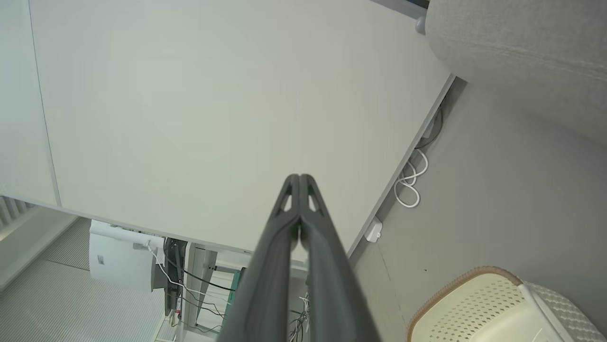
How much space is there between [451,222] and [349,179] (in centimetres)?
33.5

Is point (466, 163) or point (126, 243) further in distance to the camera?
point (126, 243)

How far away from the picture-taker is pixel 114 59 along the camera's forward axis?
620mm

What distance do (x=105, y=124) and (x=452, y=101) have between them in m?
1.110

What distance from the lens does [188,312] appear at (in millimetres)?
1390

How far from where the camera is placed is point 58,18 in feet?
1.843

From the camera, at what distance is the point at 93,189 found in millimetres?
831

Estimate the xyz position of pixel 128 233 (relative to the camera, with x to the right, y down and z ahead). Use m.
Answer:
(-0.791, 0.293, 1.052)

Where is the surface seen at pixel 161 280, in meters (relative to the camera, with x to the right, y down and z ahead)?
(-0.759, 0.601, 1.250)

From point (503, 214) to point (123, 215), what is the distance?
1.214 m

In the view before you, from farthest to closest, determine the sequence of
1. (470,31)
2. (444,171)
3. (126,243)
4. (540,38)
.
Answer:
(126,243) → (444,171) → (470,31) → (540,38)

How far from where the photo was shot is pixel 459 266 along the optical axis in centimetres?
57.6

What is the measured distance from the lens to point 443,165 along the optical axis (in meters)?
0.721

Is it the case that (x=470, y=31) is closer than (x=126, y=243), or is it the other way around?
(x=470, y=31)

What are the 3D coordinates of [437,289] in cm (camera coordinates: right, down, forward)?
(37.3, 32.4, 61.9)

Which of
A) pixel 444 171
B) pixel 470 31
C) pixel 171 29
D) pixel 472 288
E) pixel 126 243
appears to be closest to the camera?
pixel 470 31

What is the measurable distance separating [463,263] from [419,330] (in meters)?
0.212

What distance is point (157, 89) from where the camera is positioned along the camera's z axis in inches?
26.24

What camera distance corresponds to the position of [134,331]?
1818 millimetres

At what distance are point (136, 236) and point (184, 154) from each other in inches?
23.49

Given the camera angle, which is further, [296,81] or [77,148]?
[77,148]

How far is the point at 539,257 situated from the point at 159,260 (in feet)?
4.615

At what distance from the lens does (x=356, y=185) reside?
85.4 centimetres
